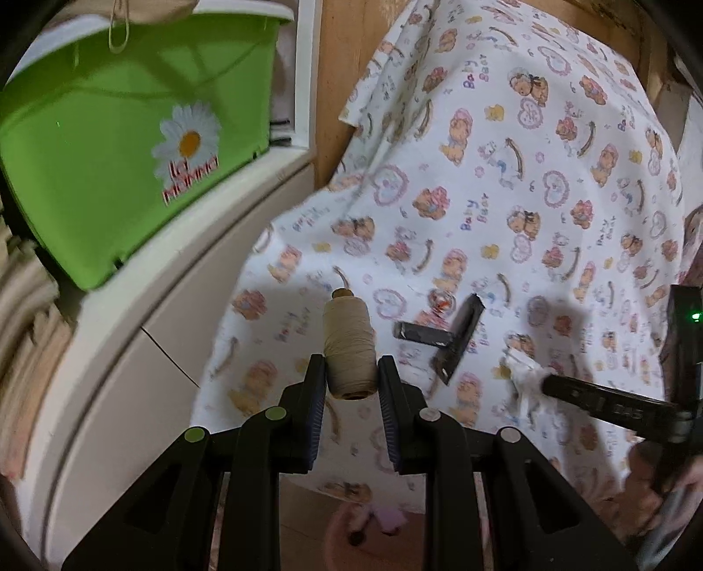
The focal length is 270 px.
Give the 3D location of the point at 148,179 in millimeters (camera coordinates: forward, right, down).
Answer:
(210, -216, -122)

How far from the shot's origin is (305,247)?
0.27 metres

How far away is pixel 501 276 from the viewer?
240mm

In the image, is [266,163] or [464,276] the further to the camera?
[266,163]

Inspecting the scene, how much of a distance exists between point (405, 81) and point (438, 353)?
344 millimetres

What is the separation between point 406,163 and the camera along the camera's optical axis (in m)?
0.19

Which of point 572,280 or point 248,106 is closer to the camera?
point 572,280

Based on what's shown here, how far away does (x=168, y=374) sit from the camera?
0.897 feet

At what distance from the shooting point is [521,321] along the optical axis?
0.24 metres

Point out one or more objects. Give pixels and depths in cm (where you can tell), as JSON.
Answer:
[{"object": "wooden panel", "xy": [338, 79], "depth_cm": 47.0}, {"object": "bear-print cloth", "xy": [505, 198], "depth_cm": 20.6}, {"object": "green plastic bin", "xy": [110, 167]}, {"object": "tissue", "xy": [525, 380], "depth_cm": 20.3}, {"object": "white cabinet", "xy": [145, 316], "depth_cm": 22.7}]

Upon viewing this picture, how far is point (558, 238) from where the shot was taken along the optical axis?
0.676 ft

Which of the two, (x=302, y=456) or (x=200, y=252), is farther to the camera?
(x=200, y=252)

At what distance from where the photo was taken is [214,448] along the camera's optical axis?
61 millimetres

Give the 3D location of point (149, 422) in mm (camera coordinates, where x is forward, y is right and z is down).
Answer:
(244, -256, 166)

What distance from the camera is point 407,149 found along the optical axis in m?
0.18

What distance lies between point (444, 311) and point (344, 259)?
111 millimetres

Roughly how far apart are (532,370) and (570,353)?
0.07 metres

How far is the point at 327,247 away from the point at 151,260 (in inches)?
7.81
